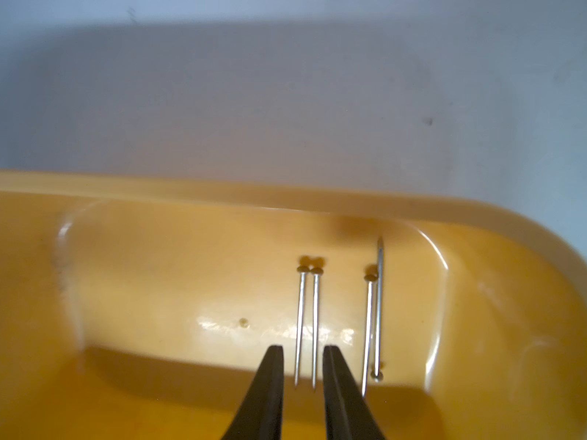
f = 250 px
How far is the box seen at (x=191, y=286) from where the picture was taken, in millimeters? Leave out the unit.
144
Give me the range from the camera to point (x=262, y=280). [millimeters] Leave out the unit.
138
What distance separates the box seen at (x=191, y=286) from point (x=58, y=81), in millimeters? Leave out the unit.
122
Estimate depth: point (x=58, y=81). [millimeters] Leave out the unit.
133
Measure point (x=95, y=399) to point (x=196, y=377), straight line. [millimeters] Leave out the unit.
59
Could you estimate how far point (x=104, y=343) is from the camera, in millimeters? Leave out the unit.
158
